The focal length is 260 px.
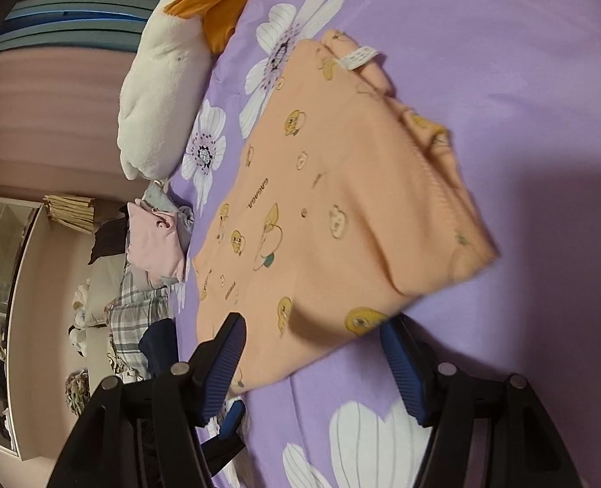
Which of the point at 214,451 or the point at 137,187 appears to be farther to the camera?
the point at 137,187

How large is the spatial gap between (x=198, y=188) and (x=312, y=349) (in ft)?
1.815

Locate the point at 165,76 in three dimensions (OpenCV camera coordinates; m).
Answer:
(-0.260, -0.318, 0.367)

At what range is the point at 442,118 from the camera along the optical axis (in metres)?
0.090

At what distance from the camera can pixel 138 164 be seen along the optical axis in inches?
20.91

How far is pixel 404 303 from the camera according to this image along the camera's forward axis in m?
0.092

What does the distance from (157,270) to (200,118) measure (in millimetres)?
436

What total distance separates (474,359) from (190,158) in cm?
61.9

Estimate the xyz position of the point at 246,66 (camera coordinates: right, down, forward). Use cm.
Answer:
(-9.7, -30.5, 36.4)

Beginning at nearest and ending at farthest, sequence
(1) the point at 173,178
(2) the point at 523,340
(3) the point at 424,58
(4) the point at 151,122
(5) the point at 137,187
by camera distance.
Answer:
1. (2) the point at 523,340
2. (3) the point at 424,58
3. (4) the point at 151,122
4. (1) the point at 173,178
5. (5) the point at 137,187

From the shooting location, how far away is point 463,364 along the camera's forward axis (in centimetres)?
7.3

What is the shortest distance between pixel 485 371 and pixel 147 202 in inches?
30.75

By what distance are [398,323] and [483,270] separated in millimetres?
40

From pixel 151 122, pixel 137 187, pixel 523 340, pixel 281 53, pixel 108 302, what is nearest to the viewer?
pixel 523 340

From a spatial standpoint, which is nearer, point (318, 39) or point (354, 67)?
point (354, 67)

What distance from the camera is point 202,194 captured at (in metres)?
0.531

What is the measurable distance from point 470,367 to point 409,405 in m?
0.026

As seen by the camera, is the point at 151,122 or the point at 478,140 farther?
the point at 151,122

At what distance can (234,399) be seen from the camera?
0.828ft

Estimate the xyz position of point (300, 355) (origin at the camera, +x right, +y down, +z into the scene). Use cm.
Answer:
(0.0, 6.4, 14.0)

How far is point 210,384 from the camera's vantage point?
0.073 m

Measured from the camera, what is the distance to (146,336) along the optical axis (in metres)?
0.735

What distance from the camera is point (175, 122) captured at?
1.520ft
